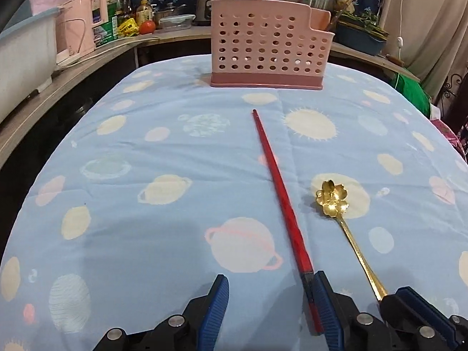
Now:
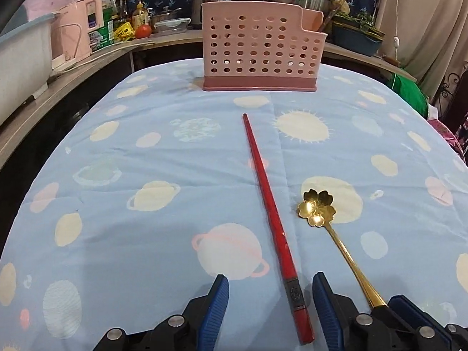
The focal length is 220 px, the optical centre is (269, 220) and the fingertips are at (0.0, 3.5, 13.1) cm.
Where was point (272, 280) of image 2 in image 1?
[284, 274]
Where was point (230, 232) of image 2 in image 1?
[243, 226]
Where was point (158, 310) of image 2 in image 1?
[166, 305]
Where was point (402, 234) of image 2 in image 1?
[407, 231]
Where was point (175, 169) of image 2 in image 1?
[186, 164]
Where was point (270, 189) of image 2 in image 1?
[283, 184]
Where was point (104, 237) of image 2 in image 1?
[113, 231]
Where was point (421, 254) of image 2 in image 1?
[425, 250]
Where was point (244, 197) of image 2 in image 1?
[256, 192]
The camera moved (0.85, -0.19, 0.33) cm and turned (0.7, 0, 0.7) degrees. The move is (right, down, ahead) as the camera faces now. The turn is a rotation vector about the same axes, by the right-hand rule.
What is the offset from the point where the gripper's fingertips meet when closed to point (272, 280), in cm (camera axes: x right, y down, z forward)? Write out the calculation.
Same point in image 1: (284, 274)
Lens distortion: small
Without the rotation = (284, 274) rotated by (-0.7, 0, -0.7) degrees = (285, 277)
Disparity in x = 285 - 272 = 13 px
Pixels from centre = 285 - 269 = 16 px
Depth = (focal length * move right - pixels from centre * move ahead) / disparity = (220 * 0.85 - 16 * 0.33) / 13 = (187 - 5.28) / 13 = 181.72 / 13 = 14.0 cm
Right of the camera = (x - centre x) * depth / focal length = (272 - 269) * 14.0 / 220 = 0.2 cm
Down from the camera = (y - centre y) * depth / focal length = (280 - 220) * 14.0 / 220 = 3.8 cm
Offset = (right, down, depth) - fingertips = (0.2, 3.8, 14.0) - (0.0, 3.5, 13.1) = (0.2, 0.3, 0.9) cm
Is that point where the fingertips would close? maybe
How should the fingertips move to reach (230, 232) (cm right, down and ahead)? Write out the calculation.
Same point in image 1: (243, 226)
Lens distortion: small
Without the rotation = (243, 226) rotated by (-0.7, 0, -0.7) degrees = (243, 229)
Disparity in x = 243 - 230 = 13 px
Pixels from centre = 243 - 269 = -26 px
Depth = (focal length * move right - pixels from centre * move ahead) / disparity = (220 * 0.85 - (-26) * 0.33) / 13 = (187 - (-8.58)) / 13 = 195.58 / 13 = 15.0 cm
Right of the camera = (x - centre x) * depth / focal length = (230 - 269) * 15.0 / 220 = -2.7 cm
Down from the camera = (y - centre y) * depth / focal length = (232 - 220) * 15.0 / 220 = 0.8 cm
Offset = (right, down, depth) - fingertips = (-2.7, 0.8, 15.0) - (0.0, 3.5, 13.1) = (-2.7, -2.7, 1.9) cm
Is that point where the fingertips would close? no
